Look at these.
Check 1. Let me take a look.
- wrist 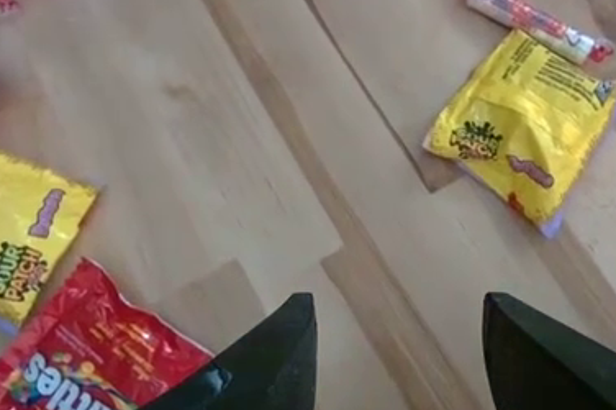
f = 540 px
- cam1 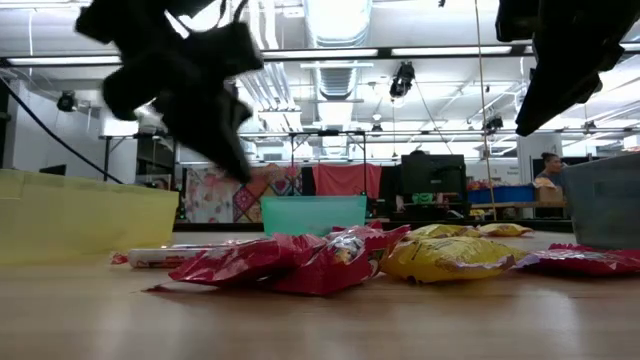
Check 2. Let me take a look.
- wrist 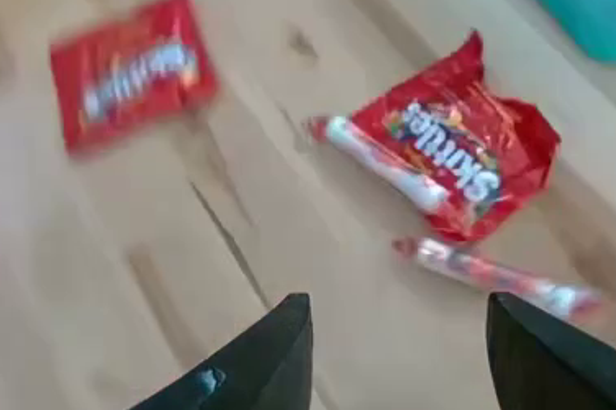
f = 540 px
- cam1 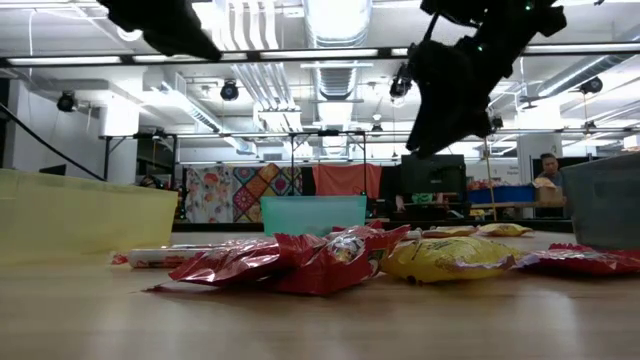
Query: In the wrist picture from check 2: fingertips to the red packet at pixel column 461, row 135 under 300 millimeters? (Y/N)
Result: Y.
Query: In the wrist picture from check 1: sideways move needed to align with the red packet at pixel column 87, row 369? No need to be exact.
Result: Left: 123 millimeters.
